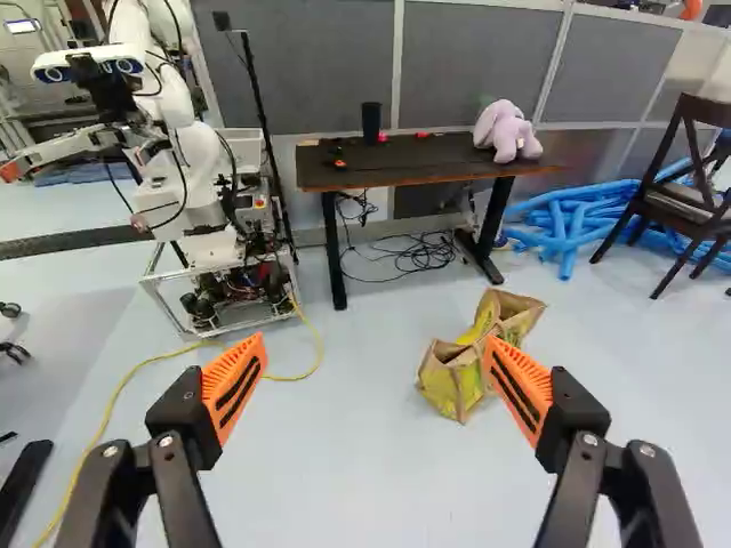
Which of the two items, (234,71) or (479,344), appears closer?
(479,344)

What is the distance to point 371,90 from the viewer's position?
1.278 metres

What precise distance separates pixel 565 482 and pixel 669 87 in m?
2.628

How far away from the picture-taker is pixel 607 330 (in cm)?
126.4

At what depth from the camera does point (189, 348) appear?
1.172 metres

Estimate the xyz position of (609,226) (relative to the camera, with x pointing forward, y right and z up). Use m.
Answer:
(1.665, 1.446, 0.368)

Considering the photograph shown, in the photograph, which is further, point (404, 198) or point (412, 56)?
point (404, 198)

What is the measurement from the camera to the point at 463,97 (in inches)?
54.21

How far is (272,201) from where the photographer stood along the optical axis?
1.178 m

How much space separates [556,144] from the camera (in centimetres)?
168.3

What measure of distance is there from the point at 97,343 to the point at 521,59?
7.903 ft

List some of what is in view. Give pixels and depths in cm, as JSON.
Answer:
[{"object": "floor", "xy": [378, 480], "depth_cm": 82.6}, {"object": "counter", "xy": [400, 169], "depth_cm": 103.9}]

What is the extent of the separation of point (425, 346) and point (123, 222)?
237.1 cm

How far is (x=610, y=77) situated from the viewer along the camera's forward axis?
4.812 feet

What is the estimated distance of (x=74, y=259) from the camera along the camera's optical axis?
1656 mm

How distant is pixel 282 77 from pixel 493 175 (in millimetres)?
1000

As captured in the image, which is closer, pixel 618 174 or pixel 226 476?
pixel 226 476

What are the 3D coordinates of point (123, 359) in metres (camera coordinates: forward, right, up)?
(1.135, -1.069, -0.310)
